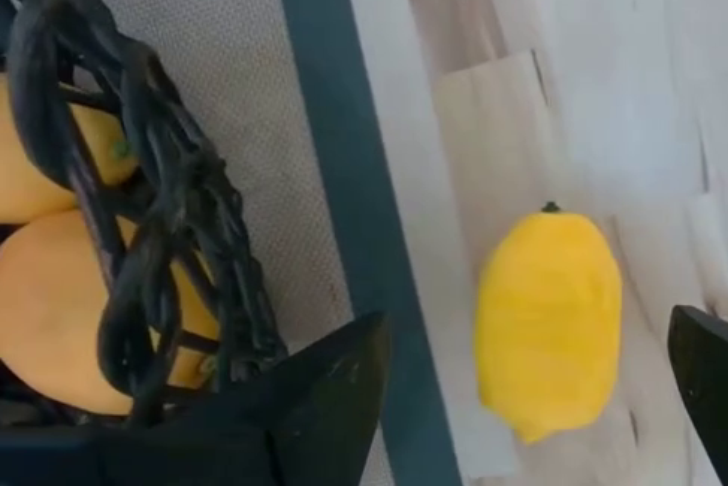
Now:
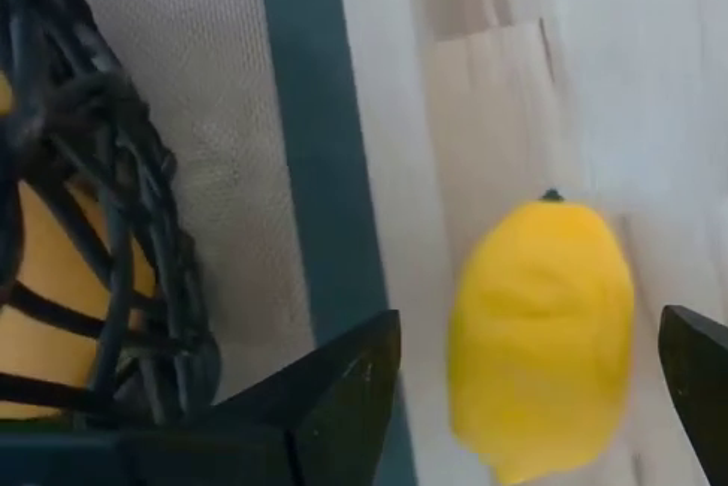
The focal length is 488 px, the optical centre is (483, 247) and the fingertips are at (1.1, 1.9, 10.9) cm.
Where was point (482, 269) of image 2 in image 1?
[497, 272]
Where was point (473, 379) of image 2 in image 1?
[495, 361]
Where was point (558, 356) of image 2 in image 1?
[563, 341]
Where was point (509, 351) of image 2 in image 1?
[523, 339]
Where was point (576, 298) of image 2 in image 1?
[576, 293]
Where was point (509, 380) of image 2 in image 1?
[525, 361]
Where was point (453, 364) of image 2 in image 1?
[478, 349]
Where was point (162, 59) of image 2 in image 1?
[208, 96]
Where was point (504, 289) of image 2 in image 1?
[516, 289]
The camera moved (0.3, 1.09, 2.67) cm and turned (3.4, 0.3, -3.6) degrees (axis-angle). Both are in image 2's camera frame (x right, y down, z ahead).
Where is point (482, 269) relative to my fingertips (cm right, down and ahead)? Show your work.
Match in image 1: (497, 272)
Lens distortion: small
With the camera's turn undone = (497, 272) rotated by (-3.4, -0.3, 3.6) degrees = (492, 302)
Parallax in y = 302 − 269 = 33 px
Pixels from centre = 302 − 247 = 55 px
Depth = (focal length × move down − pixels from centre × move ahead) ÷ parallax = (488 × 1.09 − 55 × 2.67) ÷ 33 = (531.92 − 146.85) ÷ 33 = 385.07 ÷ 33 = 11.7 cm
Right of the camera = (x − centre x) × depth ÷ focal length = (482 − 483) × 11.7 ÷ 488 = 0.0 cm
Down from the camera = (y − centre y) × depth ÷ focal length = (269 − 247) × 11.7 ÷ 488 = 0.5 cm
Offset = (right, down, depth) − fingertips = (0.0, 0.5, 11.7) − (1.1, 1.9, 10.9) = (-1.1, -1.4, 0.8) cm
Between the fingers? maybe
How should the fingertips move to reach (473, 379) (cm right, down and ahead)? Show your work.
Match in image 1: (495, 361)
Lens distortion: small
With the camera's turn undone = (495, 361) rotated by (-3.4, -0.3, 3.6) degrees = (484, 392)
Parallax in y = 392 − 379 = 13 px
Pixels from centre = 392 − 247 = 145 px
Depth = (focal length × move down − pixels from centre × move ahead) ÷ parallax = (488 × 1.09 − 145 × 2.67) ÷ 13 = (531.92 − 387.15) ÷ 13 = 144.77 ÷ 13 = 11.1 cm
Right of the camera = (x − centre x) × depth ÷ focal length = (473 − 483) × 11.1 ÷ 488 = -0.2 cm
Down from the camera = (y − centre y) × depth ÷ focal length = (379 − 247) × 11.1 ÷ 488 = 3.0 cm
Offset = (right, down, depth) − fingertips = (-0.2, 3.0, 11.1) − (1.1, 1.9, 10.9) = (-1.3, 1.1, 0.2) cm
Between the fingers? maybe
